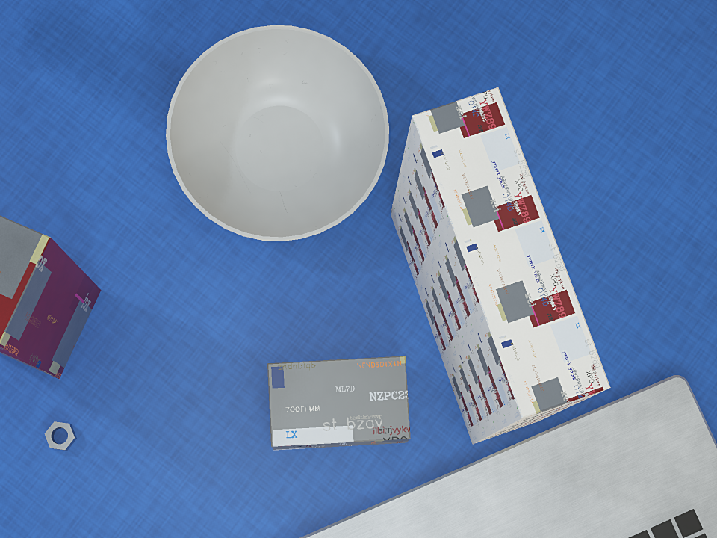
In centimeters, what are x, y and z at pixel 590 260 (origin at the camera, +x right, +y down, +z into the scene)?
(17.6, -0.7, 109.8)

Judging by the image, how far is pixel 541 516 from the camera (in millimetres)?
1052

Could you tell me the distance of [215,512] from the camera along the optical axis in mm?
1059

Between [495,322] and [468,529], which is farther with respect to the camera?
[468,529]

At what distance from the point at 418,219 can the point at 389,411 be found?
15.0cm

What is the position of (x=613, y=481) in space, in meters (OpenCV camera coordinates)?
(0.186, 0.155, 1.057)

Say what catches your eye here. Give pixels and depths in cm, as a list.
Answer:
- bowl (277,133): 110.5 cm

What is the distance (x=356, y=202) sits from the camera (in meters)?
1.05

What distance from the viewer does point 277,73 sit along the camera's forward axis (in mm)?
1101

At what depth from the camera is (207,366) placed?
3.533ft

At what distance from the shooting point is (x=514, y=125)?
1114 mm

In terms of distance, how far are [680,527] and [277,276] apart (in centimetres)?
34.8

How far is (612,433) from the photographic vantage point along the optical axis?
1064mm

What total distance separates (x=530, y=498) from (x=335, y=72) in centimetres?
34.7

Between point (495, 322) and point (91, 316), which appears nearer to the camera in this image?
point (495, 322)

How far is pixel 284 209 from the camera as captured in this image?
3.572 ft

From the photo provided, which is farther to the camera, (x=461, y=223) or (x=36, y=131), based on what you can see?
(x=36, y=131)

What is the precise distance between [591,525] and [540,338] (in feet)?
0.95
